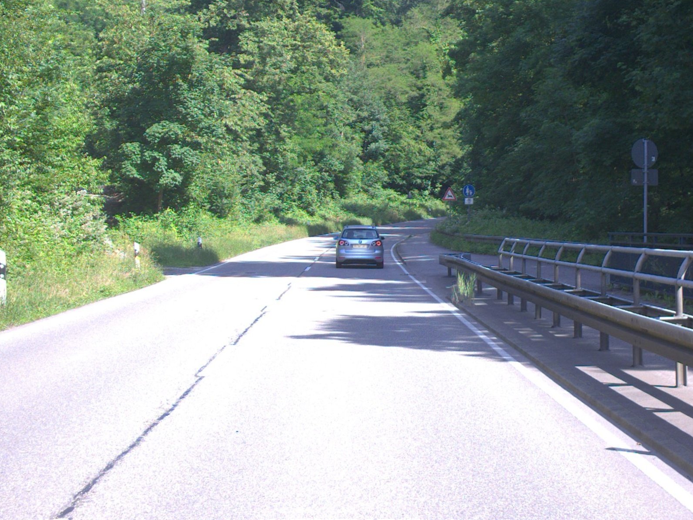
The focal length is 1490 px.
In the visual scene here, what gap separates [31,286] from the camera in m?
27.5

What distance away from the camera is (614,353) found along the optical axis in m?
17.0

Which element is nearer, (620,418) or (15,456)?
(15,456)

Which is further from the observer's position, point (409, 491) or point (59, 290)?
point (59, 290)

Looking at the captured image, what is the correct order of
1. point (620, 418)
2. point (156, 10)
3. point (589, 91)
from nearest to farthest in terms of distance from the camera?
1. point (620, 418)
2. point (589, 91)
3. point (156, 10)

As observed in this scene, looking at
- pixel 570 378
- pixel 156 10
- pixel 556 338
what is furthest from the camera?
pixel 156 10

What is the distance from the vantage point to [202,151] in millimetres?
62109

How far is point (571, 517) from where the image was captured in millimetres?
8001

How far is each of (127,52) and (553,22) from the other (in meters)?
20.1

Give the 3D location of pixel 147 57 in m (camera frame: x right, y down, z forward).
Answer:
(-9.37, -9.47, 70.13)

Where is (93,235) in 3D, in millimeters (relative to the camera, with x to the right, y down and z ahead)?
(-7376, -720, 43484)

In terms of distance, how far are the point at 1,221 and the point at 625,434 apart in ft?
63.5

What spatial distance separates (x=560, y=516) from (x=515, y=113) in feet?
228

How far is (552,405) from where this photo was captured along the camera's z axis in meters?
13.1

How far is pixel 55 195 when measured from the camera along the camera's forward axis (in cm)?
4230

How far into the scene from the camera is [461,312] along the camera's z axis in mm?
26389

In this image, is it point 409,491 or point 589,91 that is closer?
point 409,491

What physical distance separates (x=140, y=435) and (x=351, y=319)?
13.6 metres

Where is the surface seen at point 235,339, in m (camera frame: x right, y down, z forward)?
(-1.52, 1.09, 20.42)

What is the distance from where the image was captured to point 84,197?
45.7 meters

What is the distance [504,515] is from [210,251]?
49.4 metres

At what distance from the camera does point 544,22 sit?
67.9m

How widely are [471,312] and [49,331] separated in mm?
7940
